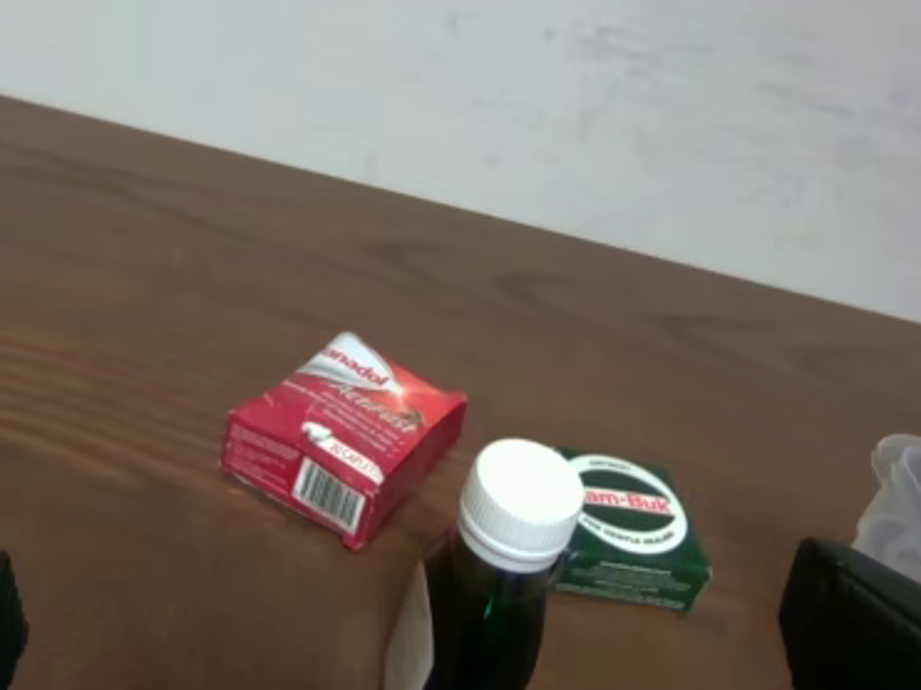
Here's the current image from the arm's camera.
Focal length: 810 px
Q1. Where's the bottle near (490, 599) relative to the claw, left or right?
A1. right

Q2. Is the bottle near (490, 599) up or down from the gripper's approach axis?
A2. Down

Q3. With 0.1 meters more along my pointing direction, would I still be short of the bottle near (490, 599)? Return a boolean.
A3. False

